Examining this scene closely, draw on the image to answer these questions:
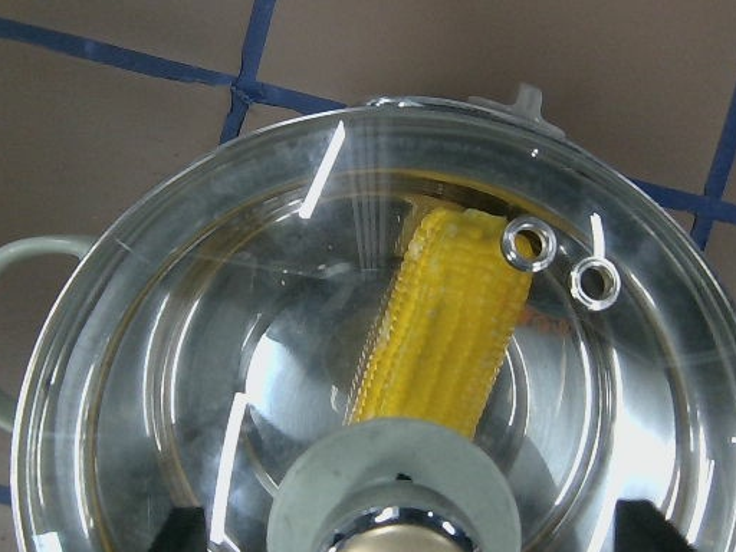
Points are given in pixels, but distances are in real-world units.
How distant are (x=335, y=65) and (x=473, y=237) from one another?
13.5cm

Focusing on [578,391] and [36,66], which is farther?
[36,66]

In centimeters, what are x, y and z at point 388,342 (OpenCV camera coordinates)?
(0.8, 2.6, 25.7)

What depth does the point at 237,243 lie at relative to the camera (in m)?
0.259

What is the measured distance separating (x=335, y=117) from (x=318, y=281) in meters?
0.099

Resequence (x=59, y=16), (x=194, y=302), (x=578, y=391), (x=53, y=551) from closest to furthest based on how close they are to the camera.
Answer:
(x=53, y=551), (x=194, y=302), (x=578, y=391), (x=59, y=16)

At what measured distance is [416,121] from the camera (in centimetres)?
21.7

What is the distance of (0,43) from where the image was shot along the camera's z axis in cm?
32.4

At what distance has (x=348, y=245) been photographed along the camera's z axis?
0.936 ft

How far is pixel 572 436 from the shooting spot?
301 millimetres

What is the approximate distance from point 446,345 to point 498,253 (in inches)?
1.53

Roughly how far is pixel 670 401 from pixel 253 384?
172 millimetres

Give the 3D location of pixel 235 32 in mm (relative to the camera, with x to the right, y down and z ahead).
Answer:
(-65, -119, 324)

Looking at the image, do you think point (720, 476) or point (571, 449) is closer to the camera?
point (720, 476)

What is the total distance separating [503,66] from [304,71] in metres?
0.098

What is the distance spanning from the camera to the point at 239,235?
0.252m

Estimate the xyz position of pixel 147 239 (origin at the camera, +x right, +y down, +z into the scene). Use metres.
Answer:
(-0.072, -0.012, 0.216)

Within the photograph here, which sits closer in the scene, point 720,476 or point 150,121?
point 720,476

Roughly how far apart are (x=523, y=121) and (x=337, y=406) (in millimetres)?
156

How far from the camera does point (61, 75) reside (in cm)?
32.6

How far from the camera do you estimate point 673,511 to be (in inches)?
9.35

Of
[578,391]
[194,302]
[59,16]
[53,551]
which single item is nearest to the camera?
[53,551]

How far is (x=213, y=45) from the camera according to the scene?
1.065 feet
